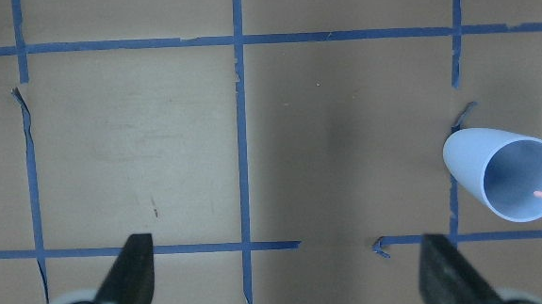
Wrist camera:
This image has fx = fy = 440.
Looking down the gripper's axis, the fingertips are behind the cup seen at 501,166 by 305 millimetres.
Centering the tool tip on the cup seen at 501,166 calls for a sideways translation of 256 millimetres to the right.
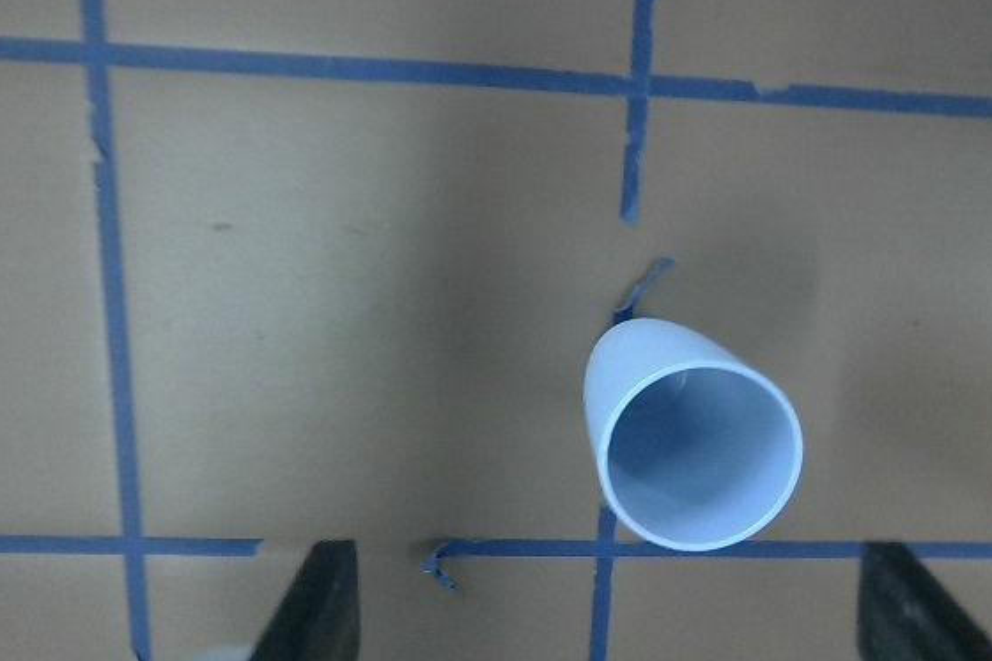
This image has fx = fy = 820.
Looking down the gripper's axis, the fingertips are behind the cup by 218 millimetres.
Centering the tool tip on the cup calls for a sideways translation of 60 millimetres to the right.
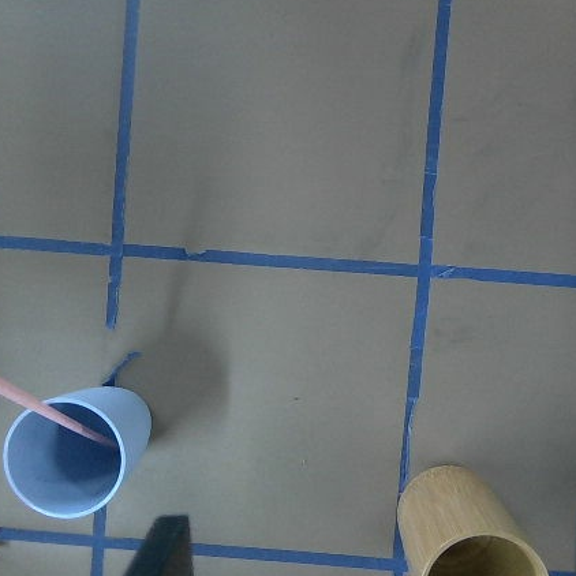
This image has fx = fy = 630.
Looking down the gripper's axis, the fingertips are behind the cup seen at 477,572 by 288 millimetres.
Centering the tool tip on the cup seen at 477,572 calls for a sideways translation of 93 millimetres to the right.
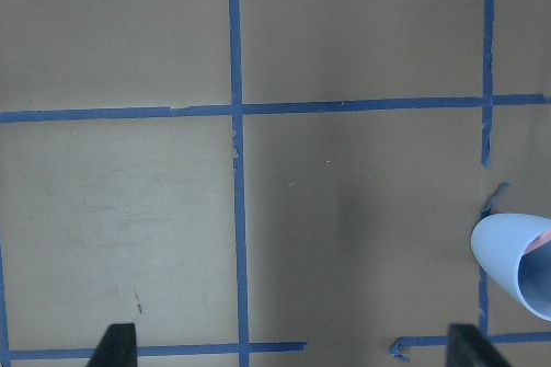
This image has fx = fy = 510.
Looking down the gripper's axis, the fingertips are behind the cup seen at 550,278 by 285 millimetres.
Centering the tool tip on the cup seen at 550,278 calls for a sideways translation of 254 millimetres to the right.
